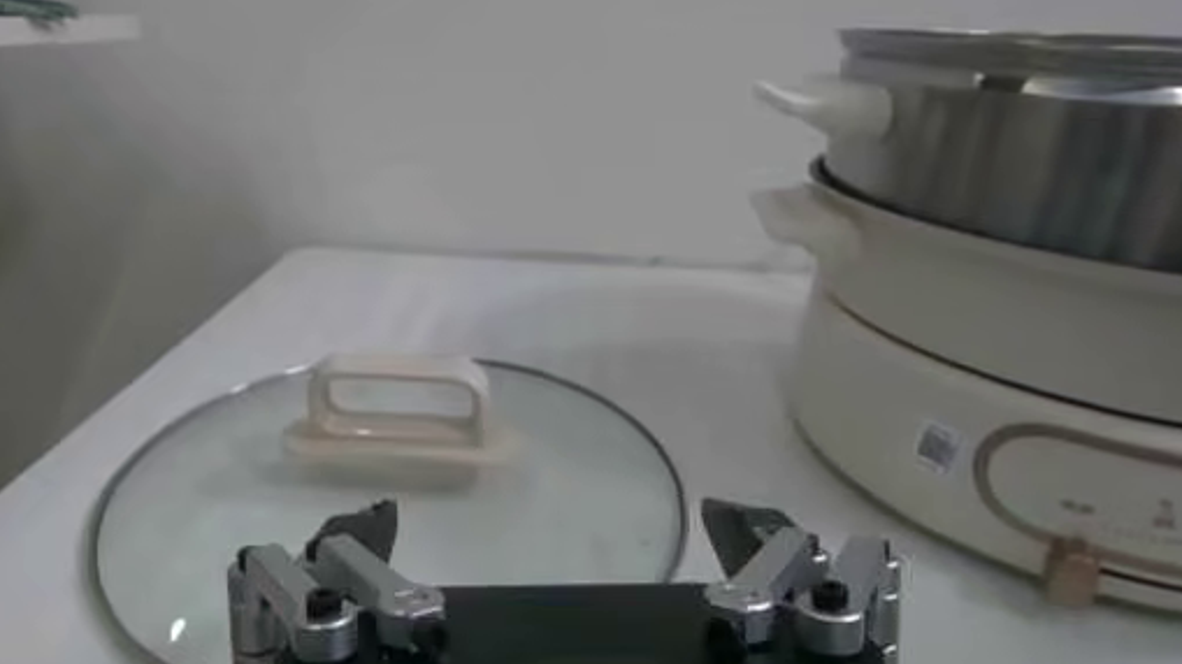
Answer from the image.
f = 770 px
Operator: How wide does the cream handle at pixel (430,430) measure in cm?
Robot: approximately 4.4 centimetres
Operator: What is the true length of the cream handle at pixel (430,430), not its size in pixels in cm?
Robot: approximately 9.0 centimetres
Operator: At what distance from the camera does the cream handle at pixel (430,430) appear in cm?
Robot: approximately 38.3 centimetres
